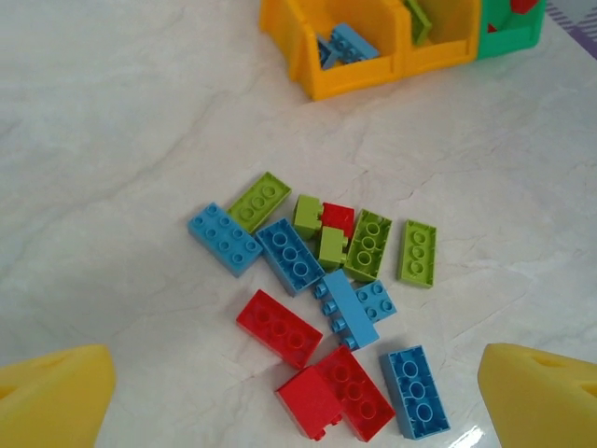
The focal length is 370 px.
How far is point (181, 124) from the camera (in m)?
0.39
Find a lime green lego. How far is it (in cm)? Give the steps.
Location: (257, 203)
Edges: (248, 190), (271, 213)
Span in pixels = √((271 − 248)² + (213 − 190)²) = 33 px
True span ≈ 3.2 cm
Depth = focal length × true span / span in pixels = 370 × 3.2 / 33 = 35.9 cm
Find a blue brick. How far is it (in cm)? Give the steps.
Location: (212, 228)
Edges: (198, 213), (251, 264)
Span in pixels = √((251 − 198)² + (264 − 213)²) = 74 px
True span ≈ 6.3 cm
Depth = focal length × true span / span in pixels = 370 × 6.3 / 74 = 31.5 cm
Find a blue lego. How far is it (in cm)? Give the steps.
Location: (407, 373)
Edges: (390, 400), (435, 386)
Span in pixels = √((435 − 390)² + (400 − 386)²) = 47 px
True span ≈ 3.7 cm
Depth = focal length × true span / span in pixels = 370 × 3.7 / 47 = 29.1 cm
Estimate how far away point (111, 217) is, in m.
0.33
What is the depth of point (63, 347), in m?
0.28
